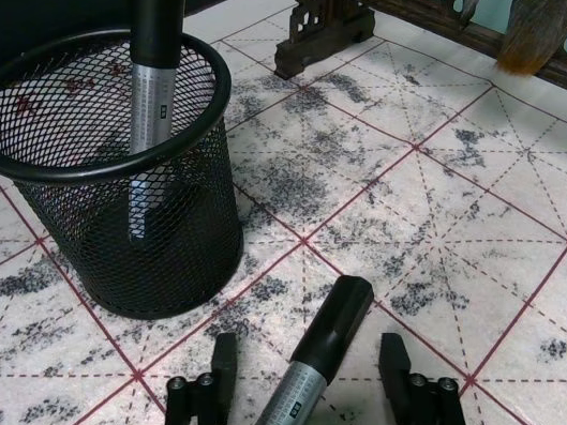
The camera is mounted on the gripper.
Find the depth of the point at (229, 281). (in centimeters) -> 21.2
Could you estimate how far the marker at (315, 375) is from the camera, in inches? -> 6.6
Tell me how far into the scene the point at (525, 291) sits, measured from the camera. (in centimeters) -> 20.5
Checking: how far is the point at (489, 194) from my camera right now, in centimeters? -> 24.5
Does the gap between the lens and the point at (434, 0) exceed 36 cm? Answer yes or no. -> No
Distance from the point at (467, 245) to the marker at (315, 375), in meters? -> 0.112
